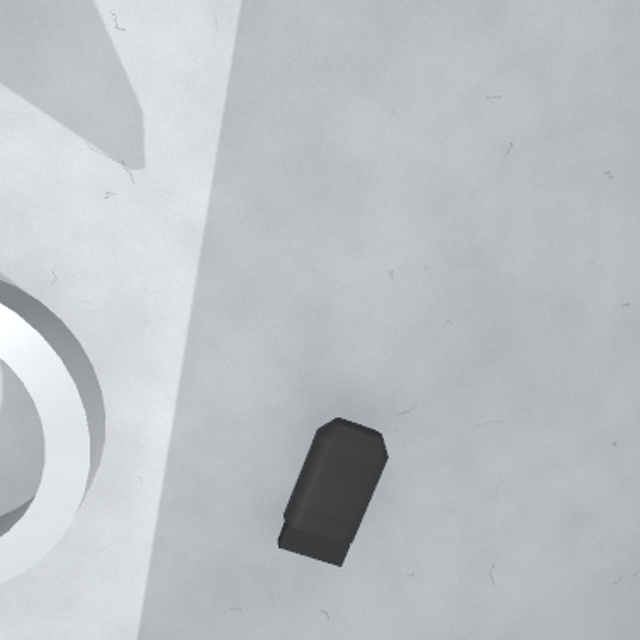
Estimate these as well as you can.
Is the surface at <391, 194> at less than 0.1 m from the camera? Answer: No.
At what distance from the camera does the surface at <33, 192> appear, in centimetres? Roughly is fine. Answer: Somewhere near 20 cm.
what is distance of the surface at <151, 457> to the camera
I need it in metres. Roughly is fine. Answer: 0.22 m.
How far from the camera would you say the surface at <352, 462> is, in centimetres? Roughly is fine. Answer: That's 21 cm.
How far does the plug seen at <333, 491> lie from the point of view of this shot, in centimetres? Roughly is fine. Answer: It's roughly 21 cm from the lens.
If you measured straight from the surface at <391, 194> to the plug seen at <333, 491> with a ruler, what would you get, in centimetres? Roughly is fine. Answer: Around 10 cm, point to point.
